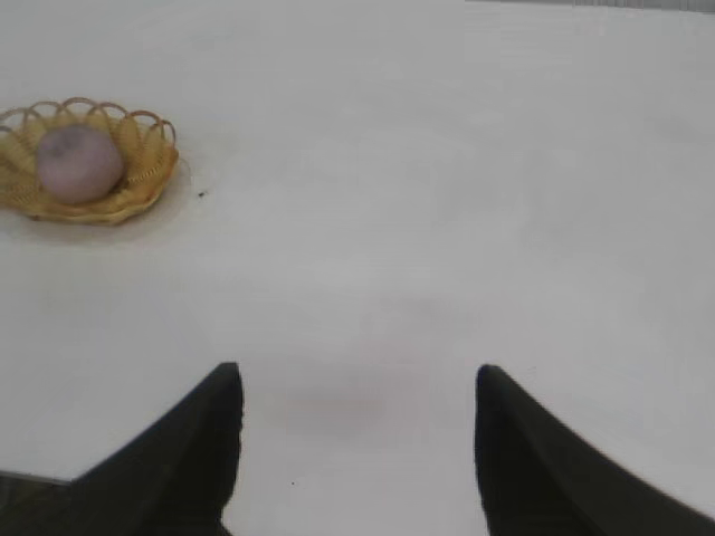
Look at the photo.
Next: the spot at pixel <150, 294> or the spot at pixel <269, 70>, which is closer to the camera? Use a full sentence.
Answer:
Comparing the spot at pixel <150, 294> with the spot at pixel <269, 70>, the nearer to the camera is the spot at pixel <150, 294>.
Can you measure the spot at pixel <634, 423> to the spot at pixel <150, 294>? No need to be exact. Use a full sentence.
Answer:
The 3D distance between the spot at pixel <634, 423> and the spot at pixel <150, 294> comes to 32 cm.
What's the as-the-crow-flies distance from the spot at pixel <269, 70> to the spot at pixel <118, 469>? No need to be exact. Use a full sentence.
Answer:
The vector from the spot at pixel <269, 70> to the spot at pixel <118, 469> has a length of 54 cm.
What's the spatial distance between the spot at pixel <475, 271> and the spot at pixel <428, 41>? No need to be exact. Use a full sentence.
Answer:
Measured point to point, the spot at pixel <475, 271> and the spot at pixel <428, 41> are 30 cm apart.
